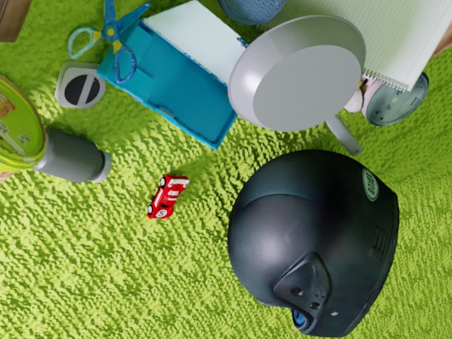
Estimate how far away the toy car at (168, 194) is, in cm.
120.7
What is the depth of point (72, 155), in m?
1.02
